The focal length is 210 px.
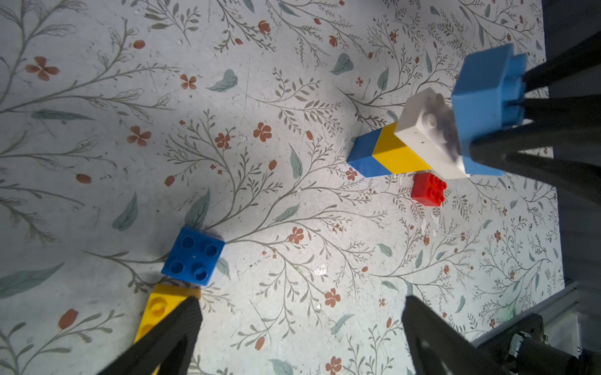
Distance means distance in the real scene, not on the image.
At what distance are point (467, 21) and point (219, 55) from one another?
405 millimetres

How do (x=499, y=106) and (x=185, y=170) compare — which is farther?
(x=185, y=170)

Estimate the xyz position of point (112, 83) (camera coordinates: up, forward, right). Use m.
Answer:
(0.069, 0.149, -0.133)

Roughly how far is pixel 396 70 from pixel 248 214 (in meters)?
0.250

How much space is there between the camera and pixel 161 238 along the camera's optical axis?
0.517ft

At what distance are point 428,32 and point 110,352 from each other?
0.469 m

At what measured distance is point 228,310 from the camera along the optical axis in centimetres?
17.4

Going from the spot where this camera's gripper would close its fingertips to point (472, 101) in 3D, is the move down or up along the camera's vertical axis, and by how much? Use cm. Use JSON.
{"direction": "up", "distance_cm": 8.5}

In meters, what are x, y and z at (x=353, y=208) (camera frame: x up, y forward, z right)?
(-0.021, 0.232, 0.059)

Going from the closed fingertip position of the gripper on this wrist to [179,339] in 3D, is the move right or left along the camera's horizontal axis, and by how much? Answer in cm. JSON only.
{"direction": "left", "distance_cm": 4.6}

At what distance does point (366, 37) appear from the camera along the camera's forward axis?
0.250m

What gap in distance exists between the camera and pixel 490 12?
374mm

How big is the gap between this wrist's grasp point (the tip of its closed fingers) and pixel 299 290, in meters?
0.113

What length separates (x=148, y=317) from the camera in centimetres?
13.7

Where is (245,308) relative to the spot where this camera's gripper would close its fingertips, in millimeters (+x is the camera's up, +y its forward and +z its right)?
(-47, 85, -46)

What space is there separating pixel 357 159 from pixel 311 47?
0.391ft

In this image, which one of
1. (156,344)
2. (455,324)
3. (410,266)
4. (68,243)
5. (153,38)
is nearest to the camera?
(156,344)

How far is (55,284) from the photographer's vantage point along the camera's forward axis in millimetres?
132

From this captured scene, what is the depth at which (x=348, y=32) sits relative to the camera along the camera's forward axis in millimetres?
239

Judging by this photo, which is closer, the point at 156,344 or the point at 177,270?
the point at 156,344

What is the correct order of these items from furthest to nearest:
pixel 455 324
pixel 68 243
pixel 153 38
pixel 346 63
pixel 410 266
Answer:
1. pixel 455 324
2. pixel 410 266
3. pixel 346 63
4. pixel 153 38
5. pixel 68 243

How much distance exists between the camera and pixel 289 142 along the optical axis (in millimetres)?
203

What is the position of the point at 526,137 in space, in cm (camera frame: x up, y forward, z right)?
(1.9, 8.5, 9.3)

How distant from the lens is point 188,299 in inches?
3.48

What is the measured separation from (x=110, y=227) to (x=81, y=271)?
2.9cm

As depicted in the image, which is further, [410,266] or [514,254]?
[514,254]

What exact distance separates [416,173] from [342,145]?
4.64 inches
